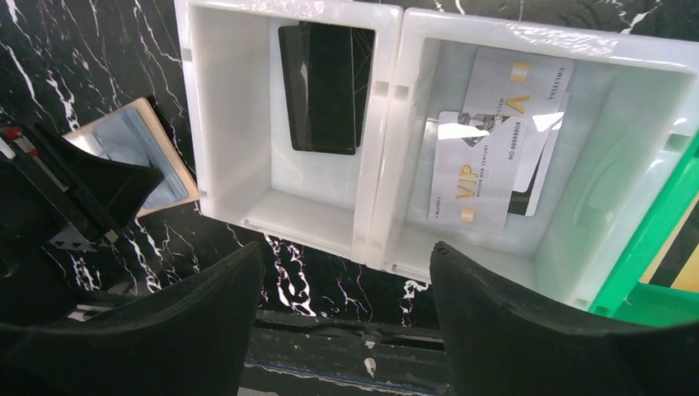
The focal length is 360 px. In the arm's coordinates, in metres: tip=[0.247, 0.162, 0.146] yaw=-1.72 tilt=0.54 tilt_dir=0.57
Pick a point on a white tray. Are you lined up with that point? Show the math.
White tray: at (375, 148)
Going straight down, the gripper lands at: (381, 195)
Gap right in the image ≈ -0.004 m
Gap up in the image ≈ 0.026 m
Image right, in the arm's axes = (cos(yaw), sin(yaw)) = (cos(-1.72), sin(-1.72)) = (-0.149, -0.989)
Image up, in the arm's axes = (-sin(yaw), cos(yaw)) = (0.989, -0.149)
Move = gap right × image right + gap up × image up = -0.004 × (-0.149, -0.989) + 0.026 × (0.989, -0.149) = (0.026, 0.000) m
New position = tip + move = (0.247, 0.162) + (0.026, 0.000) = (0.273, 0.162) m
Length of the move = √(0.026² + 0.000²) = 0.026 m
Lined up (within 0.02 m)? 0.026 ≥ 0.02, so no
